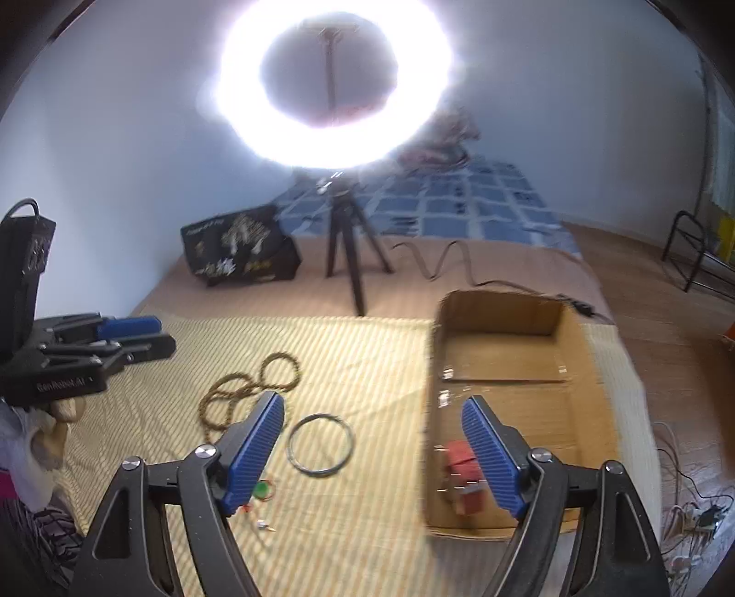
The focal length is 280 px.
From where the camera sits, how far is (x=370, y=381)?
323 mm

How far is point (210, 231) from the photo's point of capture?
463 millimetres

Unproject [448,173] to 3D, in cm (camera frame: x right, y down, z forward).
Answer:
(31.5, -58.4, 100.0)

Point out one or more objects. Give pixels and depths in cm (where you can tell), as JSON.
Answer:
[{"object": "red-strapped watch", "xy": [463, 478], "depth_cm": 17.3}, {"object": "ring light", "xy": [334, 81]}, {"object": "metal bangle", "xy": [321, 443]}]

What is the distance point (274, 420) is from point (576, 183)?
1.860 meters

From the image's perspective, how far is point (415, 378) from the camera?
0.319m

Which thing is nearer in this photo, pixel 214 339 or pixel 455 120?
pixel 214 339

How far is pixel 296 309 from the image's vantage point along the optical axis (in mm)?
444

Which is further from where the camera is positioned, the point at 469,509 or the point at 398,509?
the point at 398,509

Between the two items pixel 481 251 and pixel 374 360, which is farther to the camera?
pixel 481 251

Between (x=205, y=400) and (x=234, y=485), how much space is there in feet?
1.032

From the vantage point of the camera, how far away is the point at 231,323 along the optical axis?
0.429m

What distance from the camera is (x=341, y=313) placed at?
0.427 m

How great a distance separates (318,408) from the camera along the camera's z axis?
303mm

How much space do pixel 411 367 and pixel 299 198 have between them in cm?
85.8

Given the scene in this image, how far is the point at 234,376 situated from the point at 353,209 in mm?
283

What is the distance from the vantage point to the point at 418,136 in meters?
0.912

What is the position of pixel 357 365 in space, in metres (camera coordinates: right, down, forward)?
(-0.015, 0.057, 0.343)
